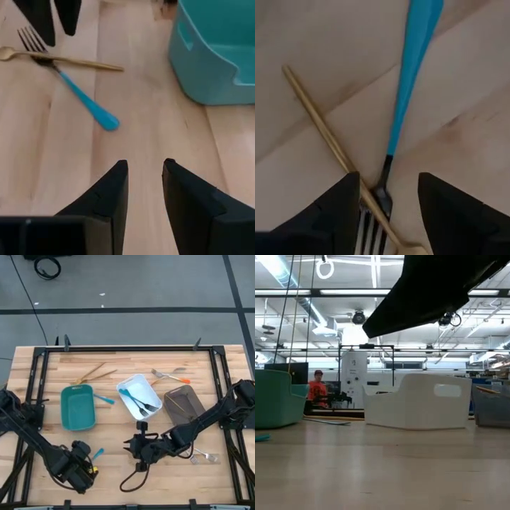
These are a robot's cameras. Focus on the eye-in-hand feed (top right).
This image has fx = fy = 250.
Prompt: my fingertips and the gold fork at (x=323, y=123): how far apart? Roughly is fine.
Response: 6 cm.

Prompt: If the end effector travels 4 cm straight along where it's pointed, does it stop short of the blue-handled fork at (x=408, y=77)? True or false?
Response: True.

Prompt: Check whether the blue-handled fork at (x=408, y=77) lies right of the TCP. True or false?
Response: True.

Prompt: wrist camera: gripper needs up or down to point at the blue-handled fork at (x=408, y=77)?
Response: Up.

